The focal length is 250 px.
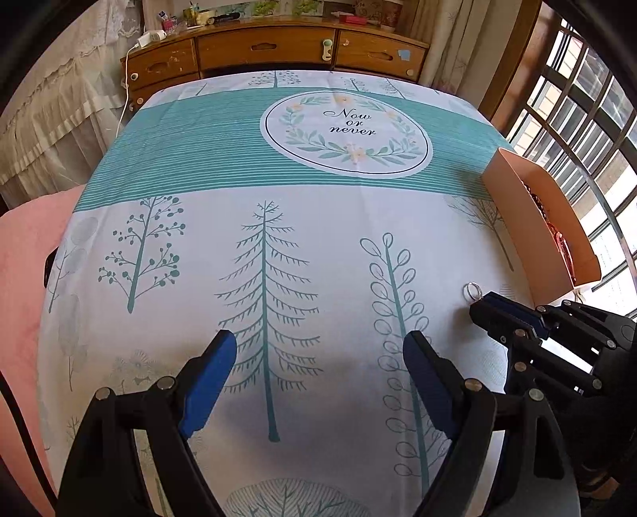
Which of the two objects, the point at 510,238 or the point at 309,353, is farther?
the point at 510,238

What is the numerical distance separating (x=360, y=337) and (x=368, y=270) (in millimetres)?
46

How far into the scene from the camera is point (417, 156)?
9.04 inches

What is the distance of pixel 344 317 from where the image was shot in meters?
0.146

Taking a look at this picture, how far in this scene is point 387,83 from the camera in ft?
1.128

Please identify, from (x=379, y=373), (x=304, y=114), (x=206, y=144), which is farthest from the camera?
(x=304, y=114)

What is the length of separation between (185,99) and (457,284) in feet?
1.418

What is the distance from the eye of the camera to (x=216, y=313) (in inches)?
5.52

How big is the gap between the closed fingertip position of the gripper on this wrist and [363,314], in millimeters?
34

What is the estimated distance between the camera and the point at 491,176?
0.211m

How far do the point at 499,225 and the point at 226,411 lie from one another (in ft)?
0.929

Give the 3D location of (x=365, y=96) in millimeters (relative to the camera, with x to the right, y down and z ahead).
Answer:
(73, -262, 296)

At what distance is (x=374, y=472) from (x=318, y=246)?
152mm

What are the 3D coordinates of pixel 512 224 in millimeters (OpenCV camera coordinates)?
(201, -46, 190)

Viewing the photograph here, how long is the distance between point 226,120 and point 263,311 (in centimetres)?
23.6

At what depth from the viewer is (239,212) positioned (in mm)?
175

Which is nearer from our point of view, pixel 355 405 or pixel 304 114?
pixel 355 405

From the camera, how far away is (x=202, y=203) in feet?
0.583

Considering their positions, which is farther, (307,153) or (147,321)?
(307,153)

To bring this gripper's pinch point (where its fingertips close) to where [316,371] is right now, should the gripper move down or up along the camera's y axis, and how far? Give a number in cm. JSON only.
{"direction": "down", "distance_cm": 2.3}

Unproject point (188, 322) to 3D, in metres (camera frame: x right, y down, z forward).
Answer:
(-0.080, 0.033, 0.135)

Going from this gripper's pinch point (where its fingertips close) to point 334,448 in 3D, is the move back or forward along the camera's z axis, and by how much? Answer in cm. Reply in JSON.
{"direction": "back", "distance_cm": 2.0}

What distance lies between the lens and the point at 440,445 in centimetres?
11.1

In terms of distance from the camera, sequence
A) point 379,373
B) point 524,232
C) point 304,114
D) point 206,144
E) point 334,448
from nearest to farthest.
point 334,448
point 379,373
point 524,232
point 206,144
point 304,114

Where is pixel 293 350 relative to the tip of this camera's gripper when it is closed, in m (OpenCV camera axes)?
(-0.013, 0.012, 0.004)

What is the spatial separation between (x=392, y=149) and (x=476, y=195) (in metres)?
0.104

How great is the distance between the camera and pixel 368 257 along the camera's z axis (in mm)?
166
